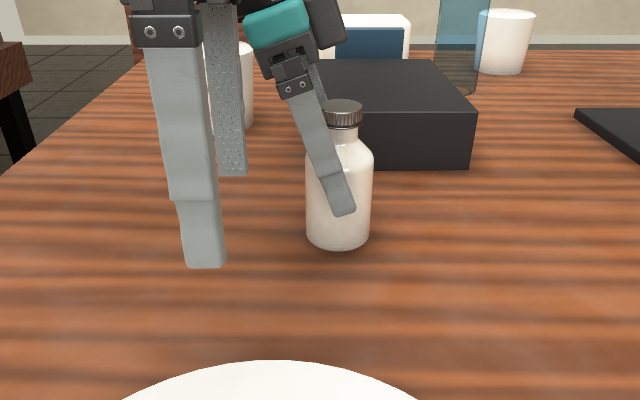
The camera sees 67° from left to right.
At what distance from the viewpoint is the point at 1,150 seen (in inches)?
99.91

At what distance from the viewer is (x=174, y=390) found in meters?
0.26

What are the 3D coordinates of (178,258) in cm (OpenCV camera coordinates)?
(-11.7, 4.8, 39.7)

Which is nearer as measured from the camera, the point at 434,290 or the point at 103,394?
the point at 103,394

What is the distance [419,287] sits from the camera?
366 mm

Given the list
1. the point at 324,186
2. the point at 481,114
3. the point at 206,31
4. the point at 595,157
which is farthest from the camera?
the point at 481,114

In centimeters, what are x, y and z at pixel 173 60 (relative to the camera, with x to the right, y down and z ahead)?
(-5.1, -4.8, 16.7)

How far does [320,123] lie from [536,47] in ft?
16.77

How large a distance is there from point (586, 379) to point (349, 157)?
21.3 centimetres

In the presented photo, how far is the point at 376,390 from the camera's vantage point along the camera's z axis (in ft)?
0.86

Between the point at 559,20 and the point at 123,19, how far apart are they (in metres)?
4.67

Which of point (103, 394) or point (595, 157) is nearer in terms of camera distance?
point (103, 394)

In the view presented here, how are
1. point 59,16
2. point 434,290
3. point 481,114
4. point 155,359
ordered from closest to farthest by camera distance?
point 155,359, point 434,290, point 481,114, point 59,16

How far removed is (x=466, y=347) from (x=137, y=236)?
0.943 ft

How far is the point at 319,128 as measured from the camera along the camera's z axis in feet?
1.04

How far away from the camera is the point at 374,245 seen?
1.359 feet

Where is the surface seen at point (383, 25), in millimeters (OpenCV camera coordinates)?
(122, -335, 921)

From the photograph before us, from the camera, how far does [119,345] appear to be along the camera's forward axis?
315 mm

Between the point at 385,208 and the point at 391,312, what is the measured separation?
0.14 metres

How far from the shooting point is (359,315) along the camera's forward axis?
0.34m

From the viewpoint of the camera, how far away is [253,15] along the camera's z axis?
0.30 m

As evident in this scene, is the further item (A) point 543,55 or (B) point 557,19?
(B) point 557,19

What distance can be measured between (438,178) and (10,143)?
2371 mm
